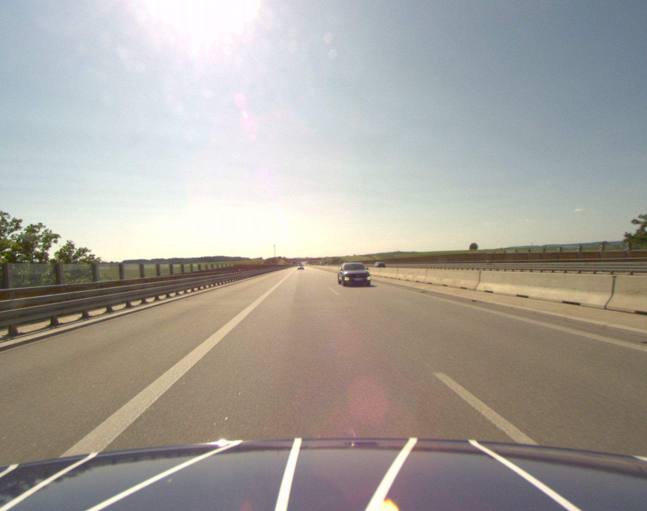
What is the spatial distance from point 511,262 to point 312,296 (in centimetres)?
2863

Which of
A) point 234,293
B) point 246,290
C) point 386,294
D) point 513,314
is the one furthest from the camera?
point 246,290

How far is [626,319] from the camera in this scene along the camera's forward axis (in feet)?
26.2

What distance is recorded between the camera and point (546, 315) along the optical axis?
9300 mm

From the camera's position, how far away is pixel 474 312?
10694 mm

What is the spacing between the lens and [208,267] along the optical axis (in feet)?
93.5

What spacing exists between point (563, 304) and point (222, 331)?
9.32m

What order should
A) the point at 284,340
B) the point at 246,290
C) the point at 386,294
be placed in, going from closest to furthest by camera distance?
the point at 284,340
the point at 386,294
the point at 246,290

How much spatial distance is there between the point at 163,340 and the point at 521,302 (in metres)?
10.7

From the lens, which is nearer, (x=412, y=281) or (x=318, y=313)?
(x=318, y=313)

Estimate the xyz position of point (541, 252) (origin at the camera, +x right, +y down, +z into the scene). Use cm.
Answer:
(1981, -18, 3287)

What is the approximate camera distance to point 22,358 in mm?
6059

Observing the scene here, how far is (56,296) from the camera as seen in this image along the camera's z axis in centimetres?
1022

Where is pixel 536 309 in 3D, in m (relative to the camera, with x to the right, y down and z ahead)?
(5.87, 1.54, 9.93)

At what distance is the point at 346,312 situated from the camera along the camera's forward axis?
11.2 metres

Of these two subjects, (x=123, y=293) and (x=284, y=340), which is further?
(x=123, y=293)

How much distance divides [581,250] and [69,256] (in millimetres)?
36723

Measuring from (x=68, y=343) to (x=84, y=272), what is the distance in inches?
591

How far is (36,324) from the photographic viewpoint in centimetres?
763

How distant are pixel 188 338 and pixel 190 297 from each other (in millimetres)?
10396

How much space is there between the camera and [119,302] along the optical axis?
11424 millimetres

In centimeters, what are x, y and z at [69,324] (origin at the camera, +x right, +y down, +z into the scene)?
(-756, 204, 947)

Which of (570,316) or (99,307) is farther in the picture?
(99,307)
